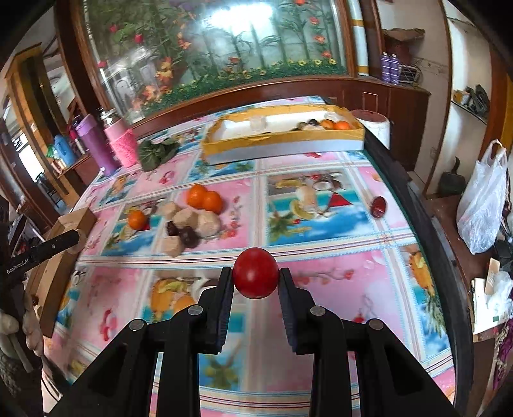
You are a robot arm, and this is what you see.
Q: Flicking between left and right images of a stereo camera here, which would appear to jump more: the smooth round red tomato located at [255, 274] or the dark red fruit located at [378, 206]?
1) the smooth round red tomato 2) the dark red fruit
A: 1
Q: If this photo were flipped top-to-bottom, on which side of centre would the dark red fruit located at [378, 206] be: right or left?
1) right 2) left
A: 1
Q: Were the dark red fruit located at [378, 206] exchanged with an item placed at the very middle of the picture, in which direction, left or right, would the dark red fruit located at [378, 206] be carried?
1) right 2) left
A: 2
